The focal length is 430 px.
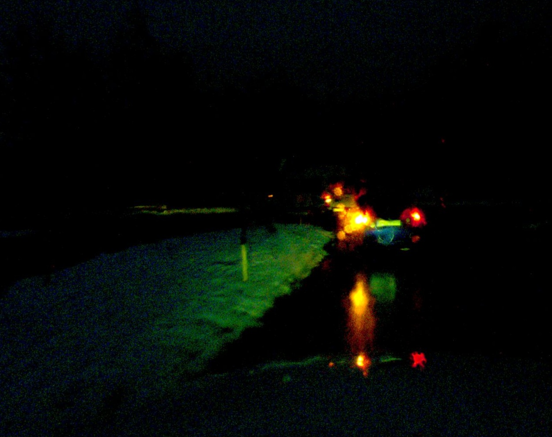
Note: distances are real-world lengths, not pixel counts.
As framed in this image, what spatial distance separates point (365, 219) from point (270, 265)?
252 cm

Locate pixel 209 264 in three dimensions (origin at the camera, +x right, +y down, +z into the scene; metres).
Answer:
(-1.14, 0.81, 8.40)

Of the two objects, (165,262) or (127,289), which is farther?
(165,262)

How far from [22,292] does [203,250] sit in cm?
374

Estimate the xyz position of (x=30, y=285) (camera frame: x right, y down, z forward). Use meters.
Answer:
(-3.48, 0.94, 7.56)

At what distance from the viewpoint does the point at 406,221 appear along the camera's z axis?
9.20 m

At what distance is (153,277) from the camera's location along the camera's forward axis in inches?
292

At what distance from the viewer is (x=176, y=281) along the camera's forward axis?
7020mm

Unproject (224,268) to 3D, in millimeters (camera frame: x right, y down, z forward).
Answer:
(-847, 856, 8084)

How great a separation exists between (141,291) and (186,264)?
2.15 metres

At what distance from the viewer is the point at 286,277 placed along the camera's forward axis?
7.44 meters

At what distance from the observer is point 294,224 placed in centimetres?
1726

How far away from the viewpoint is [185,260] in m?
8.79

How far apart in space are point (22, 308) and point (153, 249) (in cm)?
490

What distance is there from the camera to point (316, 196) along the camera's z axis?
20.1 meters

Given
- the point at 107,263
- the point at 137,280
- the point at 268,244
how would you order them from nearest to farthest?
1. the point at 137,280
2. the point at 107,263
3. the point at 268,244

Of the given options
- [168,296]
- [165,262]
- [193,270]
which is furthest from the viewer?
[165,262]

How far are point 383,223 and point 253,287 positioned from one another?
12.6ft

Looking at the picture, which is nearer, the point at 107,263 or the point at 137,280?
the point at 137,280

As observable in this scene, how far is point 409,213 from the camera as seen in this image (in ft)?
30.2

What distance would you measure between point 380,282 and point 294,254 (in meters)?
1.97

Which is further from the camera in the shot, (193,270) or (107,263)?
(107,263)

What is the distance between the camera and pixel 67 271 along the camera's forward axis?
868 centimetres
